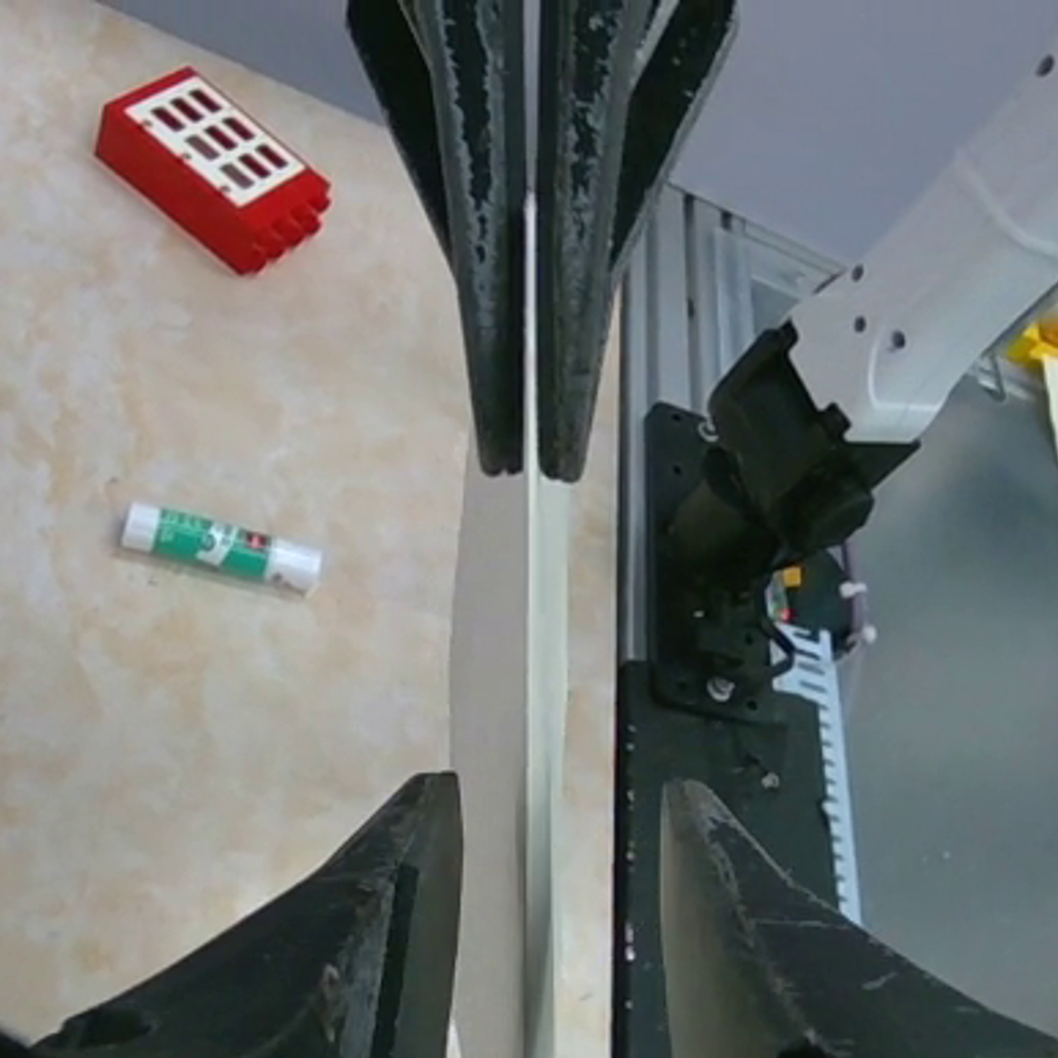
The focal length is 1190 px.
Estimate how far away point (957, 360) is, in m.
0.482
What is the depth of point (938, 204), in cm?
46.2
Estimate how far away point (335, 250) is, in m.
0.642
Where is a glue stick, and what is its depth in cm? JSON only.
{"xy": [165, 533], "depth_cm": 49.4}
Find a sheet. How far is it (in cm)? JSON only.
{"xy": [511, 508], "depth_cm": 14.1}
